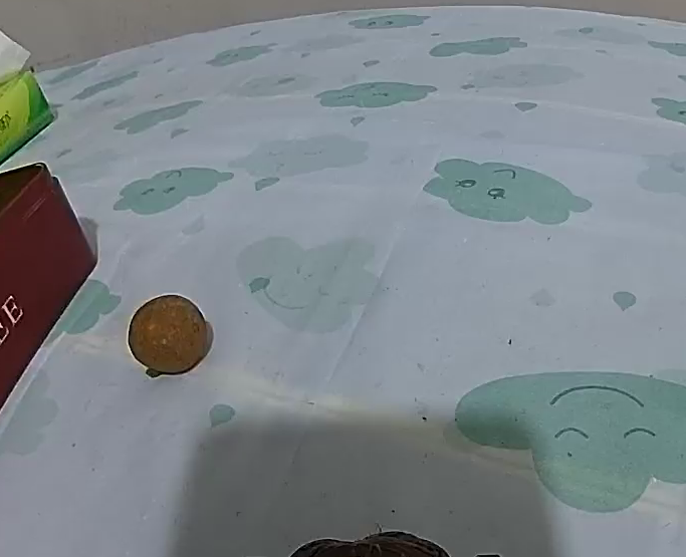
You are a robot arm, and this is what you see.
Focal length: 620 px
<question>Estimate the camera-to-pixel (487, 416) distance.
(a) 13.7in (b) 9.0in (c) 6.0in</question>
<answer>(c)</answer>
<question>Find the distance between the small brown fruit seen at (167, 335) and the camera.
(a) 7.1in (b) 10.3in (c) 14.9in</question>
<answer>(a)</answer>
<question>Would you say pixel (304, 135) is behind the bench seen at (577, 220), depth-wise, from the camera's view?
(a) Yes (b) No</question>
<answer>(a)</answer>
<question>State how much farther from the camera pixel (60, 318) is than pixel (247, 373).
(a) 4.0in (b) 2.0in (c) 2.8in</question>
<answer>(b)</answer>
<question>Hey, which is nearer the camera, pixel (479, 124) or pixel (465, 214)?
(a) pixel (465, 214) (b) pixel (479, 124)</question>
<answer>(a)</answer>
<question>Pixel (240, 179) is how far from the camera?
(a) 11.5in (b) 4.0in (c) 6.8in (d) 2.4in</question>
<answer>(a)</answer>
